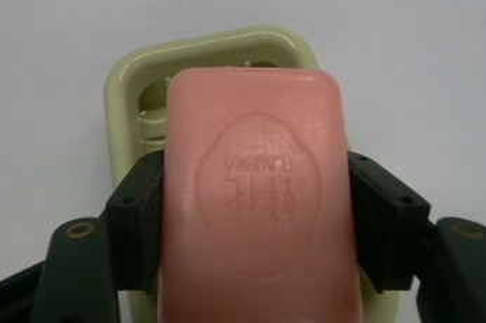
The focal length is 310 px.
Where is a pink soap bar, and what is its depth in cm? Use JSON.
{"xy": [259, 264], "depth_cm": 7.5}
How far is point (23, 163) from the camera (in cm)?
14.1
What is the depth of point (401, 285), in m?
0.073
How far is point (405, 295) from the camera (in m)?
0.105
